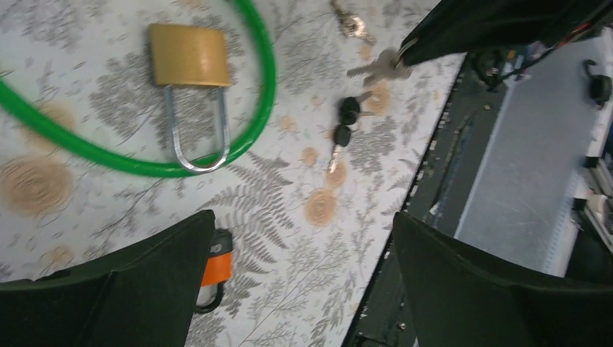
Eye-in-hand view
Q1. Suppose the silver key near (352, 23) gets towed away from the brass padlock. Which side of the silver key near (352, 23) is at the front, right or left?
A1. right

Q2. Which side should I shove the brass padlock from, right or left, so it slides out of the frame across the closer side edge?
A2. right

